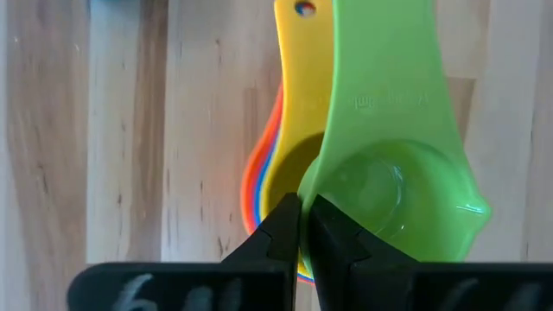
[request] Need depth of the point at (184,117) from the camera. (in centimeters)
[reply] 17.4
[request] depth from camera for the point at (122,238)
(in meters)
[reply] 0.173
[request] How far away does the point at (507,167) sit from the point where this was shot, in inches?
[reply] 8.2
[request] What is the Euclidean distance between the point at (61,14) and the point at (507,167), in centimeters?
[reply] 31.6
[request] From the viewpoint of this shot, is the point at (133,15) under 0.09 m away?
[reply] no
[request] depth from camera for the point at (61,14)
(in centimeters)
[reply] 16.2
